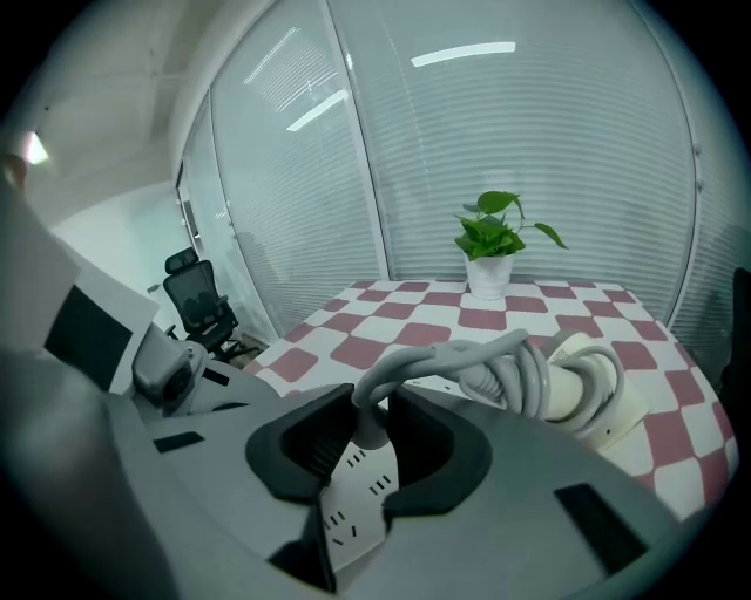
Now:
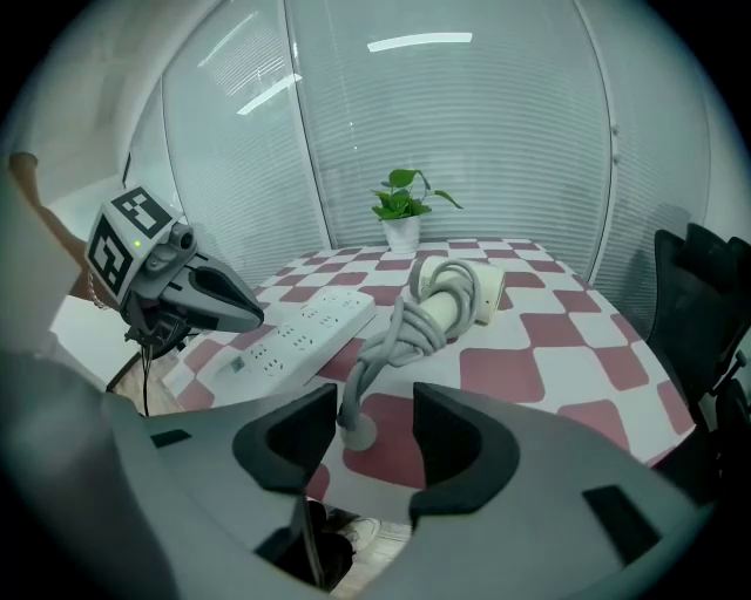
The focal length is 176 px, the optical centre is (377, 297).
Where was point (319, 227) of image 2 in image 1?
[377, 252]
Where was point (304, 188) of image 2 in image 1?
[362, 206]
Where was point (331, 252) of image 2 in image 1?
[391, 285]
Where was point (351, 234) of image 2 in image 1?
[412, 263]
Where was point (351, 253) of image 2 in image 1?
[417, 290]
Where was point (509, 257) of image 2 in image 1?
[613, 315]
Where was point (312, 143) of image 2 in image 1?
[373, 155]
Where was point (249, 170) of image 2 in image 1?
[300, 183]
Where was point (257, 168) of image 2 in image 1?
[309, 181]
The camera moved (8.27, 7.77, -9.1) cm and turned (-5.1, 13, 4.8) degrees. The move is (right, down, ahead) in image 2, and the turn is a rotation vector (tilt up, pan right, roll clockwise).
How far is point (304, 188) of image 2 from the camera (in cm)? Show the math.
Same point in image 1: (362, 206)
Lens distortion: too large to triangulate
Depth ~ 60.6 cm
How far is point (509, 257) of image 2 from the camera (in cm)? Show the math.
Same point in image 1: (613, 315)
Lens distortion: too large to triangulate
Depth ~ 37.6 cm
